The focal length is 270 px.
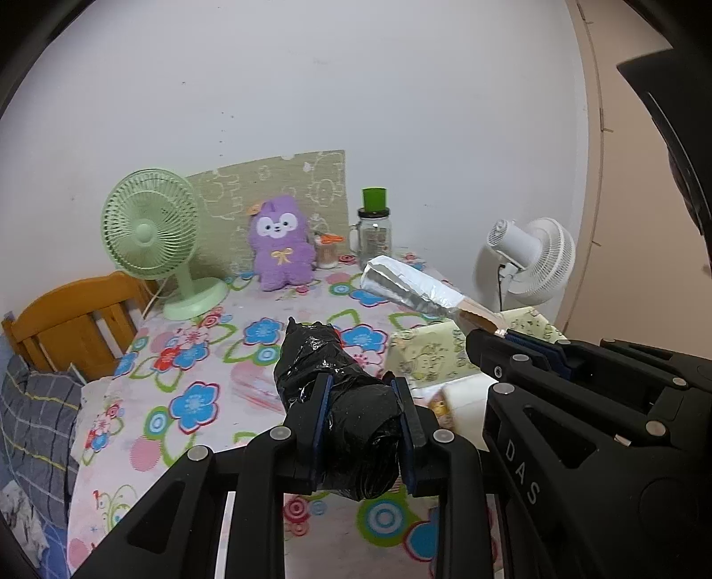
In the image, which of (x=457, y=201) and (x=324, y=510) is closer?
(x=324, y=510)

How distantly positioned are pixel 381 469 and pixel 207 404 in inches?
12.75

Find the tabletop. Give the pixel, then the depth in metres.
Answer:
(192,356), 0.399 metres

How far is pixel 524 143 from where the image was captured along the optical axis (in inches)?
26.63

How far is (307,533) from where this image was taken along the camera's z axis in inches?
7.24

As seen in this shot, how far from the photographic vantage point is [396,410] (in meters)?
0.09

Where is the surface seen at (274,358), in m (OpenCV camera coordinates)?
(-0.126, 0.070, 0.392)

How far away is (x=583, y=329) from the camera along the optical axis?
0.96m

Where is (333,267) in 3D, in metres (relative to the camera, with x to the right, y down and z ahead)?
(-0.063, -0.106, 0.657)

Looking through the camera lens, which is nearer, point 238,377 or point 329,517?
point 329,517

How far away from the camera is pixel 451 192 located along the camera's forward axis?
2.364 feet

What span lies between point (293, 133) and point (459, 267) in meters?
0.65

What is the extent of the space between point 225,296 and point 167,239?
0.21 metres

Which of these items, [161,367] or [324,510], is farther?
[161,367]

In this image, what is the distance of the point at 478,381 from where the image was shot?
10.10 inches

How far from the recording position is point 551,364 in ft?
0.30

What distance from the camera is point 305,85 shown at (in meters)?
0.48

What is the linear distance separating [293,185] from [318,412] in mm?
638
